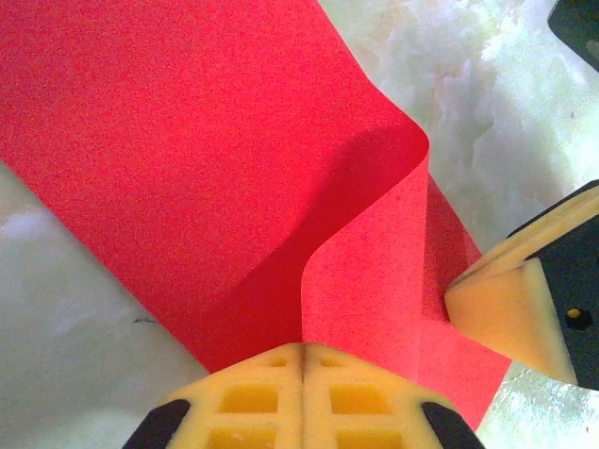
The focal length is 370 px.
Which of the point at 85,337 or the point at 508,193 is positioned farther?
the point at 508,193

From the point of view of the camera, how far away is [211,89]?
0.099 m

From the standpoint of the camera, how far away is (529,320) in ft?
0.336

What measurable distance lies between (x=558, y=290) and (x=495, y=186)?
68 millimetres

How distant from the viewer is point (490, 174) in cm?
15.4

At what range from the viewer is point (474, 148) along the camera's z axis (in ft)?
0.492

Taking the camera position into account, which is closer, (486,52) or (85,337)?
(85,337)

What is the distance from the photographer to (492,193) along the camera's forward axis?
153mm

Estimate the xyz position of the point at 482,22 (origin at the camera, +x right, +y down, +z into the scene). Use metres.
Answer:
(0.080, -0.089, 0.161)

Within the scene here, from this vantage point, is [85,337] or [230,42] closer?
[85,337]

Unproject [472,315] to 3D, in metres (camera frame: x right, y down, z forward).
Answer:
(0.057, 0.030, 0.121)

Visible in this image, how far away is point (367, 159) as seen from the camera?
122 millimetres

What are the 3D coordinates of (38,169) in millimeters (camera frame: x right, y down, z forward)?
(-56, -12, 79)

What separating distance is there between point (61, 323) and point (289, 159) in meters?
0.069

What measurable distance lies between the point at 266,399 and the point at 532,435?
0.461 ft

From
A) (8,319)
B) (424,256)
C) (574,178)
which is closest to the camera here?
(8,319)

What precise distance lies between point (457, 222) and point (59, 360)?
0.429ft

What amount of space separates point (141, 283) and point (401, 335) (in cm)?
8.1

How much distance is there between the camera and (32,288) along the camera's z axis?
0.077 metres

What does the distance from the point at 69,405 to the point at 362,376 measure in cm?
6.2

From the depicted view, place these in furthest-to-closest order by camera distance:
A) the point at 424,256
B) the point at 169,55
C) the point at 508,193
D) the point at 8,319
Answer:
the point at 508,193, the point at 424,256, the point at 169,55, the point at 8,319

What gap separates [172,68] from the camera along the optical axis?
0.310ft

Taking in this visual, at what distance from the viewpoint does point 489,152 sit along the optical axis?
0.154m
